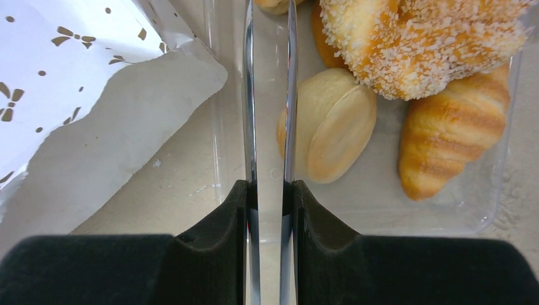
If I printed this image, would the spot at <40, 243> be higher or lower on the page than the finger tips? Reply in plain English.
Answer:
In the image, the spot at <40, 243> appears lower than the finger tips.
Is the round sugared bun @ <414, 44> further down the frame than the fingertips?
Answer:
No.
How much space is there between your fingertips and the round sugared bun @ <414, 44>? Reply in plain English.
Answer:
110 millimetres.
